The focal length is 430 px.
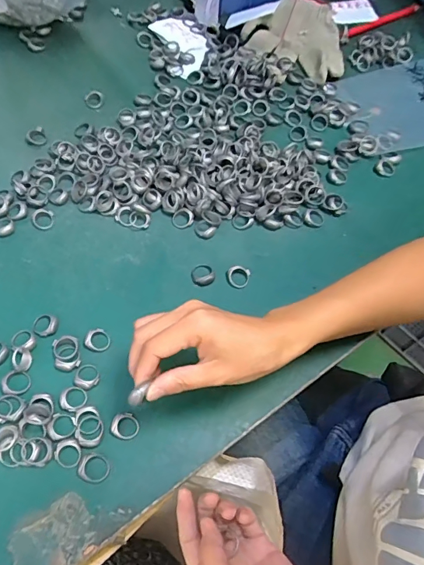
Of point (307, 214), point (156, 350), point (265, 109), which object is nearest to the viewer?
point (156, 350)

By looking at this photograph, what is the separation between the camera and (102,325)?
0.411 meters

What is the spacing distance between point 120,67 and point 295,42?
25.4cm

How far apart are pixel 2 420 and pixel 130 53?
21.08 inches

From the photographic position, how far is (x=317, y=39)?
665mm

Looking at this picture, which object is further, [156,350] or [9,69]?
[9,69]

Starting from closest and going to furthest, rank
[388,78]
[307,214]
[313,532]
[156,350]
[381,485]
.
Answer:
[156,350], [381,485], [313,532], [307,214], [388,78]

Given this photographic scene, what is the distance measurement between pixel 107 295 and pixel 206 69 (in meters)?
0.370

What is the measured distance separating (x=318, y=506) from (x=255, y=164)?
0.374 metres

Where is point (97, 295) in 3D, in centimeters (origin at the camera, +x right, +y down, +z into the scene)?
(-11.6, 1.4, 43.2)

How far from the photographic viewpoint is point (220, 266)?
453 mm

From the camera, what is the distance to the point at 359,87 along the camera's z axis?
0.623 metres

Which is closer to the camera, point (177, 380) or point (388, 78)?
point (177, 380)

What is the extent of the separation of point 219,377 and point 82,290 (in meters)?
0.194

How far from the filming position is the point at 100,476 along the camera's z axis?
343 mm

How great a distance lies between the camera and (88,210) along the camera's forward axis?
0.478m

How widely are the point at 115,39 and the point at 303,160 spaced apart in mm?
354

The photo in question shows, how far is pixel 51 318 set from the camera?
0.408 m

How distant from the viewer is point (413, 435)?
414mm

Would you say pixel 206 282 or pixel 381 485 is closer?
pixel 381 485

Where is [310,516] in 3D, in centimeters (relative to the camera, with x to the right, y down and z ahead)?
(9.8, 23.6, 43.1)

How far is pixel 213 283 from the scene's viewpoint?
17.50 inches

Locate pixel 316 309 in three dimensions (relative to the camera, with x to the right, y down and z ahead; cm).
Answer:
(8.3, 2.2, 35.5)
